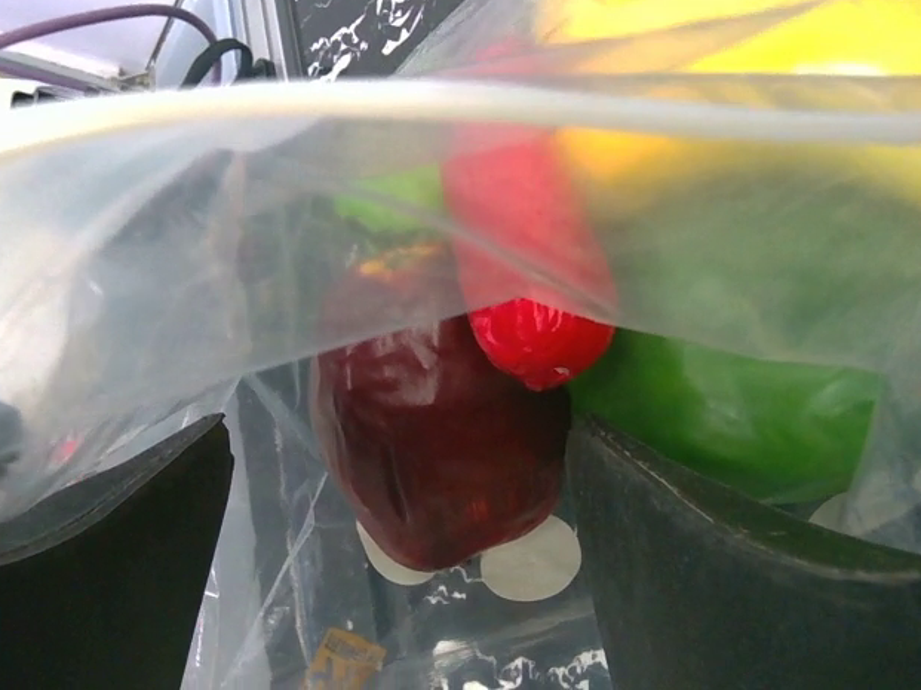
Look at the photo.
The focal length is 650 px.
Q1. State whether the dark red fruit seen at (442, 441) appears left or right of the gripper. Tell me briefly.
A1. Right, I think.

